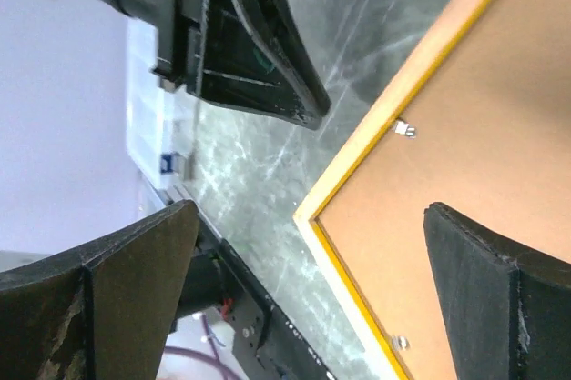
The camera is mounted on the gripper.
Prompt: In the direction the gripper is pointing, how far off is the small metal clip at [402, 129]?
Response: The remaining forward travel before the fingers are even with the small metal clip at [402, 129] is 9.6 centimeters.

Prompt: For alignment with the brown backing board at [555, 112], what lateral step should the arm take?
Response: I need to move sideways to line up with the brown backing board at [555, 112], and the move is 12.1 centimeters to the right.

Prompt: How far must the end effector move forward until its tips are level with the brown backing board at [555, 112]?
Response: The approach-axis offset between the TCP and the brown backing board at [555, 112] is 6.4 centimeters.

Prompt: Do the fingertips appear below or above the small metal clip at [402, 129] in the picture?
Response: In the picture, the fingertips are below the small metal clip at [402, 129].

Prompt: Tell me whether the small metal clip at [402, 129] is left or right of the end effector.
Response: The side of the gripper that the small metal clip at [402, 129] is on is the right.

